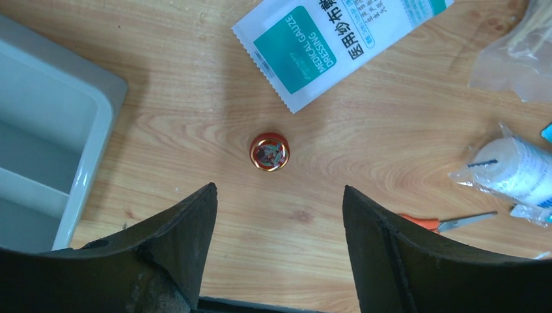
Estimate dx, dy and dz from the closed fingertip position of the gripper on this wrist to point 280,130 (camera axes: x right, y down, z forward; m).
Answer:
(0.001, -0.036, 0.030)

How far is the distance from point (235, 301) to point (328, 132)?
19.1cm

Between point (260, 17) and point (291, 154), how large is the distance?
0.277ft

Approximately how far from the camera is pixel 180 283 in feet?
0.320

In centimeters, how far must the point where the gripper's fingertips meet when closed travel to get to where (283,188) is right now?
5.3

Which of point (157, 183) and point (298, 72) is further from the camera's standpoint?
point (157, 183)

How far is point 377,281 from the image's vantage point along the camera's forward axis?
0.321 ft

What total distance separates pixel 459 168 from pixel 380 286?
5.53 inches

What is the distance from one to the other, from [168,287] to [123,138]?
128 mm

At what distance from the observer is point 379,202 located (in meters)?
0.209

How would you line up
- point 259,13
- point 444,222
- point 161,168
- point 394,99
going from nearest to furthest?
point 259,13, point 394,99, point 161,168, point 444,222

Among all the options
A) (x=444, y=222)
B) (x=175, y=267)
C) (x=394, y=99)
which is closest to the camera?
(x=175, y=267)

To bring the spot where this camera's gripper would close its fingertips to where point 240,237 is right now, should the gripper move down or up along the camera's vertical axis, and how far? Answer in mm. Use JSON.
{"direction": "down", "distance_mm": 45}

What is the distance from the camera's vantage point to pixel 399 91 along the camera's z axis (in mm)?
168

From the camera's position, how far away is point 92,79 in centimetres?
13.6

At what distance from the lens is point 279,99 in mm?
170

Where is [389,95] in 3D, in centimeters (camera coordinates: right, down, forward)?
(6.5, -3.8, 16.9)

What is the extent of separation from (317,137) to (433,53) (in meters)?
0.081

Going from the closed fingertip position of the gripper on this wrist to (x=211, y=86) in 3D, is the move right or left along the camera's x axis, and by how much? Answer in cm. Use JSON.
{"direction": "left", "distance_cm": 3.9}

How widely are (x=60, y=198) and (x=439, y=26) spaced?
0.271 meters

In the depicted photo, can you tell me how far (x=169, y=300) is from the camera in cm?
8.8

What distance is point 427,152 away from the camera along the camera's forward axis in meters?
0.189

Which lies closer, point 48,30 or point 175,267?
point 175,267

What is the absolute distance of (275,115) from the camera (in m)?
0.174

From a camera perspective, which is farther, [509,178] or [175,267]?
[509,178]

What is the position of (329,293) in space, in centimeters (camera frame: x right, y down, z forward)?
(4.6, 12.6, 26.3)

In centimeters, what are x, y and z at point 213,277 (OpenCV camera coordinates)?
(-6.0, 10.5, 25.0)
